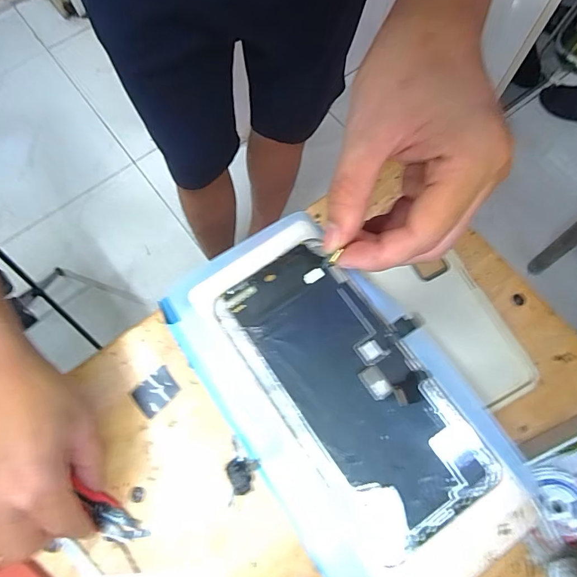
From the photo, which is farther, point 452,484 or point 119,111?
point 119,111

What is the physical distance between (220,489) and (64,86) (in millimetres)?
1514

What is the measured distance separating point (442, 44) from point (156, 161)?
1.193 m

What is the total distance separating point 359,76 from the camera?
202mm

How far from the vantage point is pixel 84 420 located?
274mm

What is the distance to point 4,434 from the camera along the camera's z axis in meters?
0.231

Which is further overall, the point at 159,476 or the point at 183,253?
the point at 183,253

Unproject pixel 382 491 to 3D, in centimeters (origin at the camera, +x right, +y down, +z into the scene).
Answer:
(4.4, 9.5, 18.1)

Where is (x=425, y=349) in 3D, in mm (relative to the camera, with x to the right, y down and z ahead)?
(70, 32, 203)

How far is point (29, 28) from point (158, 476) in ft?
5.543

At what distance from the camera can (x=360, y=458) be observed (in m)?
0.186

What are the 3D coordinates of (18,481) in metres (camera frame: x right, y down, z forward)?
(-0.157, 0.113, 0.224)

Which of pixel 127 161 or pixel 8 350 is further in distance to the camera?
pixel 127 161

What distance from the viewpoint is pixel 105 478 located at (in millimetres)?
306

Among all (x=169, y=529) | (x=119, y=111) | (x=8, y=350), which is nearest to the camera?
(x=8, y=350)

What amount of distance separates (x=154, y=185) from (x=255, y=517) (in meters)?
1.119

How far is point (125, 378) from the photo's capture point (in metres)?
0.337

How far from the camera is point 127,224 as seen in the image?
1194 millimetres

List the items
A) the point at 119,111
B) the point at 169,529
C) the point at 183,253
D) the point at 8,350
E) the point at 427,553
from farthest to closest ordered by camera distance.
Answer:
1. the point at 119,111
2. the point at 183,253
3. the point at 169,529
4. the point at 8,350
5. the point at 427,553

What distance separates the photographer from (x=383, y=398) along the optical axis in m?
0.195

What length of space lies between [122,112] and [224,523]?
1.354 meters

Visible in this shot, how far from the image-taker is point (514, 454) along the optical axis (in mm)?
190

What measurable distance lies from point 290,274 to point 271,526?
0.673ft
